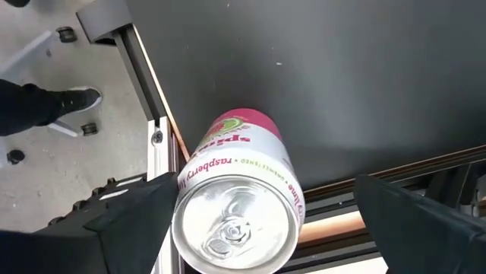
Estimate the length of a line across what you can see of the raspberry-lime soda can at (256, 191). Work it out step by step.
Physical span: about 5.4 cm
Opposite edges: (180, 191), (301, 191)
Span in pixels = 301 - 180 = 121 px
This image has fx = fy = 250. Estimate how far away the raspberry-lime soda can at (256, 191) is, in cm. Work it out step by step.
Distance = focal length * physical span / span in pixels = 250 * 5.4 / 121 = 11.2 cm
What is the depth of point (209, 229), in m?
0.108
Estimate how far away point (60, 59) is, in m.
0.983
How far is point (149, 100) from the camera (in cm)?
22.6
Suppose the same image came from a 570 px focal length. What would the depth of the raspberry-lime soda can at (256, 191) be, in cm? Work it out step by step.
Distance = focal length * physical span / span in pixels = 570 * 5.4 / 121 = 25.4 cm
